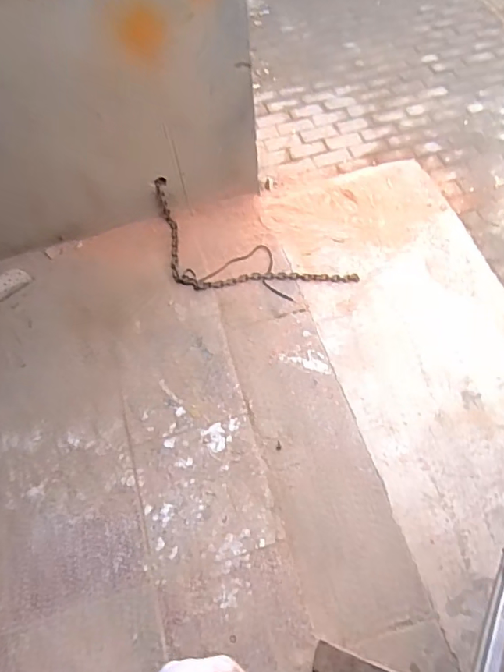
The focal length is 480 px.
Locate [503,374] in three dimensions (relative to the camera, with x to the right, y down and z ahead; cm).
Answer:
(90.4, 13.9, 174.0)

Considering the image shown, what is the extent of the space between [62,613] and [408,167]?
227.7cm

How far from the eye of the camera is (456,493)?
144.8 centimetres

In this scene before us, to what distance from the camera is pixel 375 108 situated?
257.0cm

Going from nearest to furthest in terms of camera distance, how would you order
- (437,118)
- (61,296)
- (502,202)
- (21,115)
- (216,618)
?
(216,618)
(21,115)
(61,296)
(502,202)
(437,118)

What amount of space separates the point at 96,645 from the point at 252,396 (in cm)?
81.3

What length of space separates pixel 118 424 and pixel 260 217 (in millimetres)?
974

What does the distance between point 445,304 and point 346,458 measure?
0.797 m

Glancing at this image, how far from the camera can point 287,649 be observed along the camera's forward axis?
1250 mm

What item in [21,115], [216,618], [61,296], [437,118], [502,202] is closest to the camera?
[216,618]

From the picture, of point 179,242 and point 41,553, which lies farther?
point 179,242

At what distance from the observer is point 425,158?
93.99 inches

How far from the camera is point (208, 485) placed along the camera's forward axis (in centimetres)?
146.5

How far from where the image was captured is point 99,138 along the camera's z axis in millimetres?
1656

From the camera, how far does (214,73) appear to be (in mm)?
1540

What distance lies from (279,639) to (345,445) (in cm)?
55.3

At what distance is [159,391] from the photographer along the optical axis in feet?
5.302

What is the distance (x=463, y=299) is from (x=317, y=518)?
3.456 ft

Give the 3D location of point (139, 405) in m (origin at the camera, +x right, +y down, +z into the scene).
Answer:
(-0.372, 0.230, 1.596)

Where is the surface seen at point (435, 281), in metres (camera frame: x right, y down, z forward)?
(0.730, -0.219, 1.923)

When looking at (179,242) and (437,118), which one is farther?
(437,118)

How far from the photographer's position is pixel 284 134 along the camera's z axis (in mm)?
2465

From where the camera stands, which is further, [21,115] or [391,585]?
[21,115]
